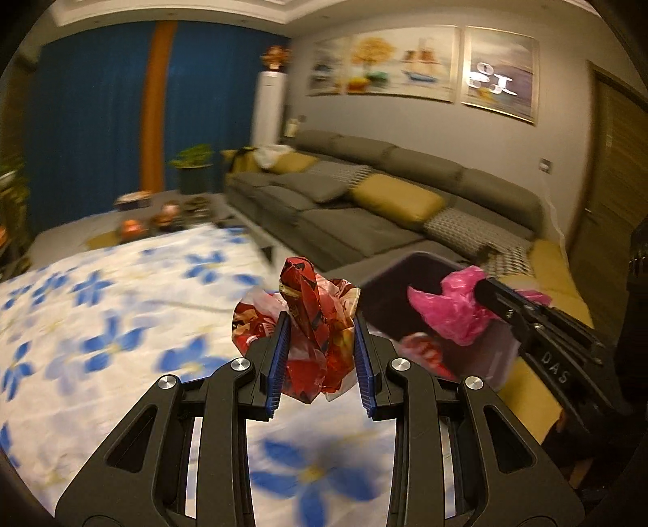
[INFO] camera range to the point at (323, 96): 243.5 cm
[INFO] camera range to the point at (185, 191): 110.5 cm
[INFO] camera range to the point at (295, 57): 256.5 cm
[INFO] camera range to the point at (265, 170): 246.1 cm
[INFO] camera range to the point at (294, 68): 263.8 cm
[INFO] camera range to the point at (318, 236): 146.2 cm
